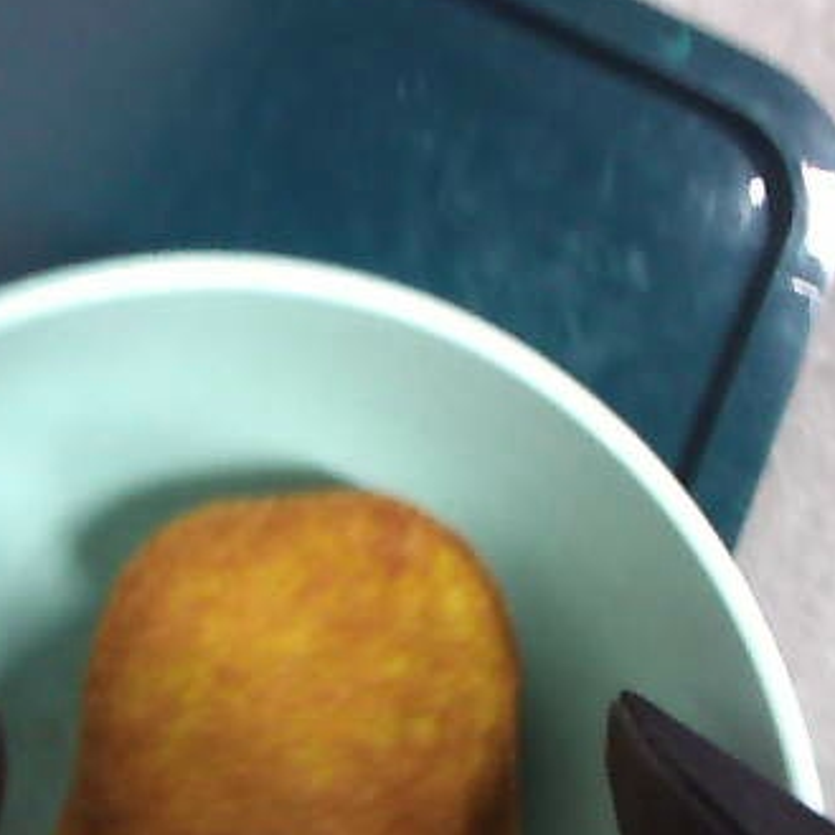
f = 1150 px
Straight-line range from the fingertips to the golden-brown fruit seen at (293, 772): 1.2 cm.
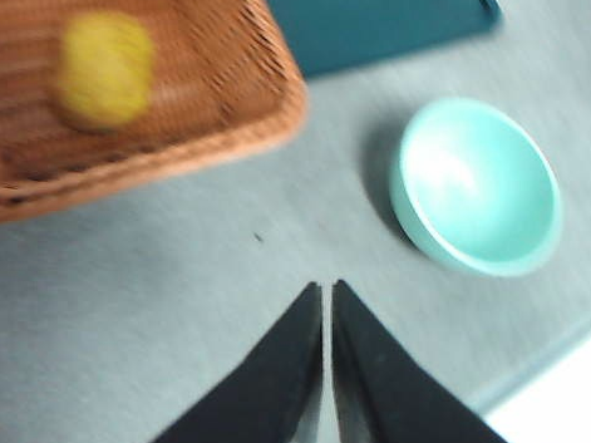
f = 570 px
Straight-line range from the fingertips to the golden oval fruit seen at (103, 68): 23.0 cm.
